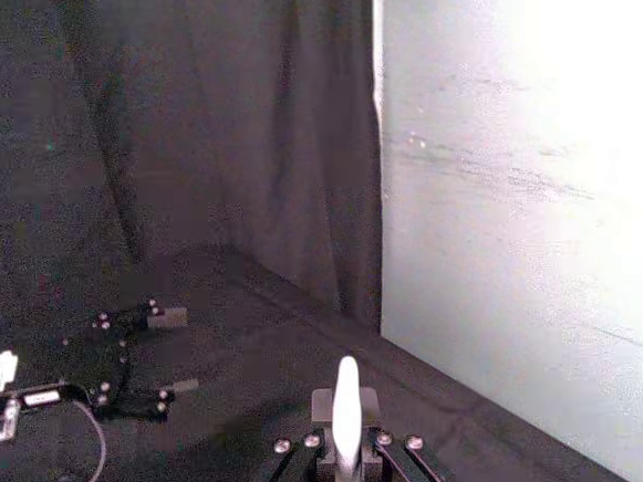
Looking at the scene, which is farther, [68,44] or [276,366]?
[68,44]

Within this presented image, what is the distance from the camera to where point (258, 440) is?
1.351 ft

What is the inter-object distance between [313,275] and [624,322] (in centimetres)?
54.9

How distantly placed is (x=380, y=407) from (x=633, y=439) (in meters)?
0.462

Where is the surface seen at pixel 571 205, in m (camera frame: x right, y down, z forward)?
(0.353, -0.051, 0.617)

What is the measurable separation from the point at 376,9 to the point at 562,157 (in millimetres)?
410

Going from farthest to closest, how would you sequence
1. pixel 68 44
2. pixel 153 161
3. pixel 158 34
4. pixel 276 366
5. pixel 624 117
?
pixel 153 161 > pixel 158 34 > pixel 68 44 > pixel 624 117 > pixel 276 366

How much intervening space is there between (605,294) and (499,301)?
167 millimetres

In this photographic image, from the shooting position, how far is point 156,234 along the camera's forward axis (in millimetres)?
809

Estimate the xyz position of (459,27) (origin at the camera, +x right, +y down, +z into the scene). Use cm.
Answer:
(21.3, -33.1, 67.0)

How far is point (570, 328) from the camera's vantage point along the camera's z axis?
66.7 cm

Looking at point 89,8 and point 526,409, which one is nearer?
point 89,8

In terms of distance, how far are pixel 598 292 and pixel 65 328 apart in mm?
758

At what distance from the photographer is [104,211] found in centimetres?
73.9

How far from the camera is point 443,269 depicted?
2.702ft

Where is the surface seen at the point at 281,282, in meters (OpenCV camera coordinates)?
(-0.064, 0.066, 0.697)

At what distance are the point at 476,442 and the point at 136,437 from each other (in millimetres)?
322

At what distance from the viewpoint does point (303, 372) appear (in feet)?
1.623

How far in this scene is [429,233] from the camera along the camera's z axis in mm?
827

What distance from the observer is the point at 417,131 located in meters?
0.785

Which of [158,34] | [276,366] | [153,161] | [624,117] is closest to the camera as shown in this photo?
[276,366]

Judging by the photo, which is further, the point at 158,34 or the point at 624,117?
the point at 158,34

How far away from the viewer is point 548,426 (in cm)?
74.4
